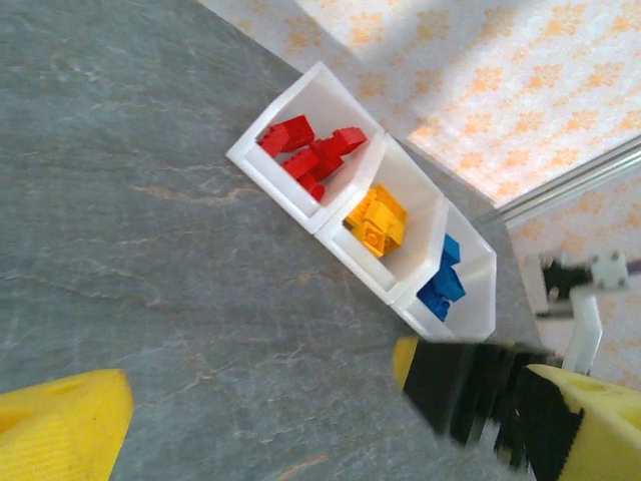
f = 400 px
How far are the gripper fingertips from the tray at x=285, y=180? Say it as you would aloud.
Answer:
thirteen inches
